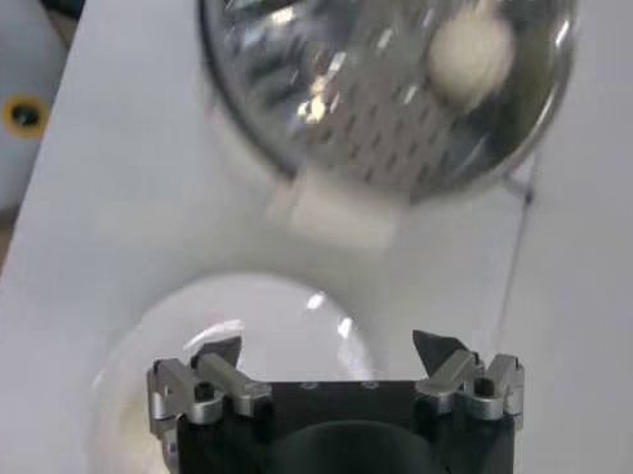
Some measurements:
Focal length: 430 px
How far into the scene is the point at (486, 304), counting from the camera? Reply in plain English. The point at (486, 304) has a depth from the camera of 57.1 cm.
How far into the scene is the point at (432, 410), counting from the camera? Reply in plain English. The point at (432, 410) has a depth from the camera of 14.9 cm.
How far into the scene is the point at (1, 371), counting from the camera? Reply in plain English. The point at (1, 371) has a depth from the camera of 39.9 cm.
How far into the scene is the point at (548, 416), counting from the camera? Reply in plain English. The point at (548, 416) has a depth from the camera of 59.4 cm.
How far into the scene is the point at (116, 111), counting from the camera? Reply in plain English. The point at (116, 111) has a depth from the camera of 43.9 cm.
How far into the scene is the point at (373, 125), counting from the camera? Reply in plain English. The point at (373, 125) has a depth from the camera of 36.7 cm.
